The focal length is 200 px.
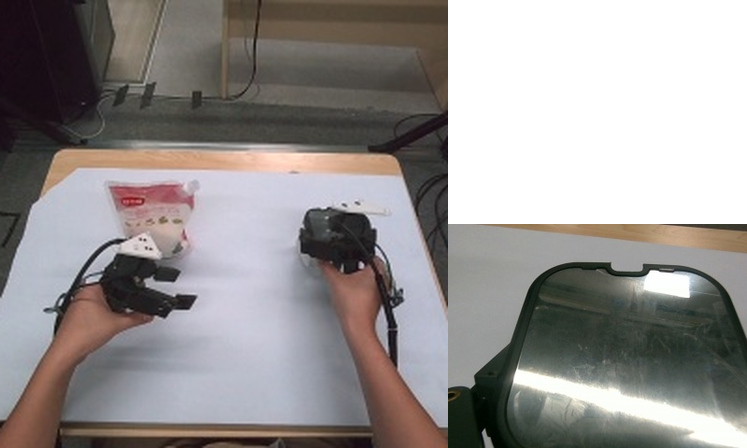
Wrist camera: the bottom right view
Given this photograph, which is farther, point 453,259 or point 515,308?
point 453,259

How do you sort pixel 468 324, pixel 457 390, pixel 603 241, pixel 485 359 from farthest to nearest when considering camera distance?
1. pixel 603 241
2. pixel 468 324
3. pixel 485 359
4. pixel 457 390

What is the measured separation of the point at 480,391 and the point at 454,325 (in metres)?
0.173

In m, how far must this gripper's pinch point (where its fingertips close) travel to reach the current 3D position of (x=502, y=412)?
0.064

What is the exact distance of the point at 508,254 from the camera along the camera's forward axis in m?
0.262

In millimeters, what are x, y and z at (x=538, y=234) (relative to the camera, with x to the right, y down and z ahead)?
(-82, -141, 283)

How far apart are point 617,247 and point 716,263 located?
0.118 meters

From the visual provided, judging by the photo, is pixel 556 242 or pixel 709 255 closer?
pixel 709 255

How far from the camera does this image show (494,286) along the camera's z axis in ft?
0.762

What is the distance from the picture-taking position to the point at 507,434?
65 millimetres

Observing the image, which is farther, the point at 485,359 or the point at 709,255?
the point at 709,255

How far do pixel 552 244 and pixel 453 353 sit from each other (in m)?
0.175

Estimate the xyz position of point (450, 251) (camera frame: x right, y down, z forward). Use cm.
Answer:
(-19.7, -11.3, 27.3)

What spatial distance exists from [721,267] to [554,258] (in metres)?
0.196

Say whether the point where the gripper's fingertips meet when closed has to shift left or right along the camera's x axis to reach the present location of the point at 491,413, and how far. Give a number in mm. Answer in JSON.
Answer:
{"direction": "left", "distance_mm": 46}

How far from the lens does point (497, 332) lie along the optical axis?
198 mm

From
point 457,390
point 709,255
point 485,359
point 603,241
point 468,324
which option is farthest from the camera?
point 603,241

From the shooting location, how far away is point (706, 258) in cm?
23.4

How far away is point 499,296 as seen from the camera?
0.223 m

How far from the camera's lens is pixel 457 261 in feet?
0.854

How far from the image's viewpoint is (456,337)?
0.197 metres

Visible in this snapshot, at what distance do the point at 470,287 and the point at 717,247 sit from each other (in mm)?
312

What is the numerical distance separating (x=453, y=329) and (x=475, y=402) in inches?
6.89

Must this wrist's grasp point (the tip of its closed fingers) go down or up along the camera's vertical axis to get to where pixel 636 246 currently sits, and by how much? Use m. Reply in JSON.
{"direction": "up", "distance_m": 0.120}

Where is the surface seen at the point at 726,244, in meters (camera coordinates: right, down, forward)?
(0.175, -0.123, 0.269)

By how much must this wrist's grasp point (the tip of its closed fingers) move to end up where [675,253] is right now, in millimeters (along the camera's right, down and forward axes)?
(84, -106, 131)

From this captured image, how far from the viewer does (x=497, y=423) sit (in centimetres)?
6.6
